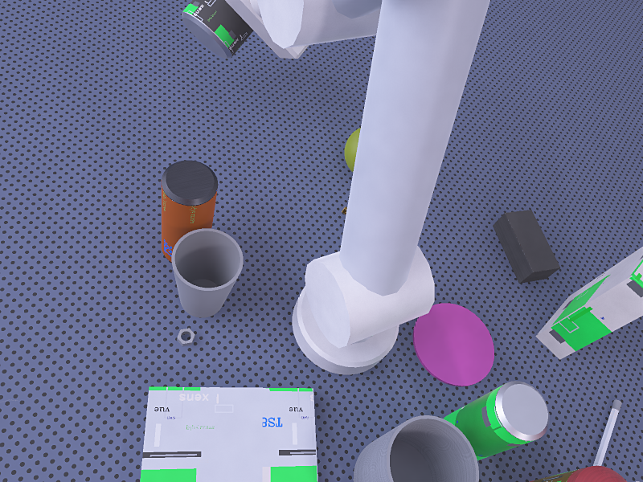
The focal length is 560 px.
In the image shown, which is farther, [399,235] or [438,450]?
[438,450]

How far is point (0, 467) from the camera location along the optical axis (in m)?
0.50

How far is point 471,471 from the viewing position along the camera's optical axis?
1.662ft

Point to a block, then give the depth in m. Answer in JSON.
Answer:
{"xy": [526, 246], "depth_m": 0.729}

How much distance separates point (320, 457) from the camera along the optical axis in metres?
0.57

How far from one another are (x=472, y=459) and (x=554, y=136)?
1.936 ft

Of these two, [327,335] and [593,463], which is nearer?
[327,335]

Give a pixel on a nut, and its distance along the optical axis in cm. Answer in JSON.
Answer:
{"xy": [188, 332], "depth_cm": 59.6}

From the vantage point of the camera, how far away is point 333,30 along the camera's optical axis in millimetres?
449

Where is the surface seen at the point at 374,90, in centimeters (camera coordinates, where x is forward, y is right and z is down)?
(39.7, 3.8, -10.6)

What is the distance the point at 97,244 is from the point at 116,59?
0.29 meters

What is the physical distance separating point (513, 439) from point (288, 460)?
0.685 ft

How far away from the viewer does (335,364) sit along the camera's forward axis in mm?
591

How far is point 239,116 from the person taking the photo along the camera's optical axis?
76.7 cm

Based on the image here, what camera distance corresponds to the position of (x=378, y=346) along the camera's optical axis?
60.8cm

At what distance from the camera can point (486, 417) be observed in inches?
20.24

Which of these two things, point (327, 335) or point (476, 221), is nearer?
point (327, 335)

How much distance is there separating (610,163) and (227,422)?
2.379 feet

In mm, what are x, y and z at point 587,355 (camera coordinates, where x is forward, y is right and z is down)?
(709, 335, 144)

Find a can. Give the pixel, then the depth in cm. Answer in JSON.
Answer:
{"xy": [186, 201], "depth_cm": 52.7}
